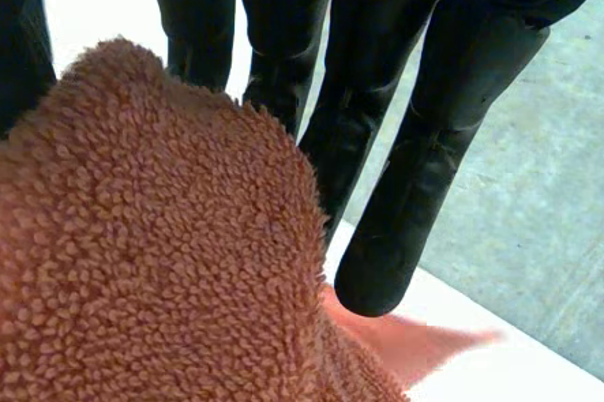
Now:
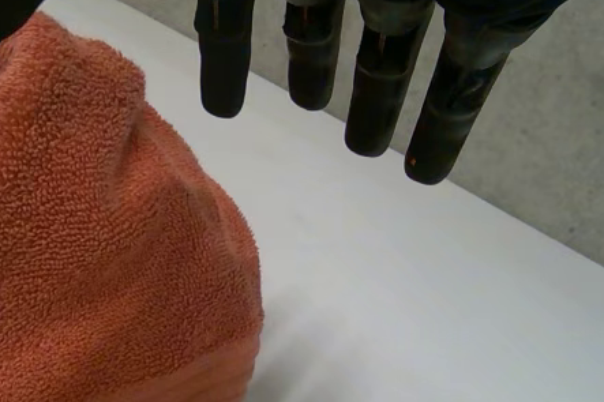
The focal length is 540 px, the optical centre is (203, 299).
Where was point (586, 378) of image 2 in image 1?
out of view
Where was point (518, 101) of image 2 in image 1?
out of view
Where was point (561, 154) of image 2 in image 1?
out of view
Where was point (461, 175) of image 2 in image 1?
out of view
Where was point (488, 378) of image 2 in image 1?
out of view
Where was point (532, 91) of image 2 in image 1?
out of view
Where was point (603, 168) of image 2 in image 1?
out of view
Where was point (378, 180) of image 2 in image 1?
out of view
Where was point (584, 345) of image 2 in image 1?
out of view
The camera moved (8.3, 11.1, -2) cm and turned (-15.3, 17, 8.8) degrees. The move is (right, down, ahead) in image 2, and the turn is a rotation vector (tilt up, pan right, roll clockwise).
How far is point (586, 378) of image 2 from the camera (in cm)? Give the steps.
Same point in image 1: out of view, so can't triangulate
Depth ~ 40.0 cm
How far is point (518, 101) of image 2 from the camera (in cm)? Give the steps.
Same point in image 1: out of view, so can't triangulate
Depth ~ 59.5 cm
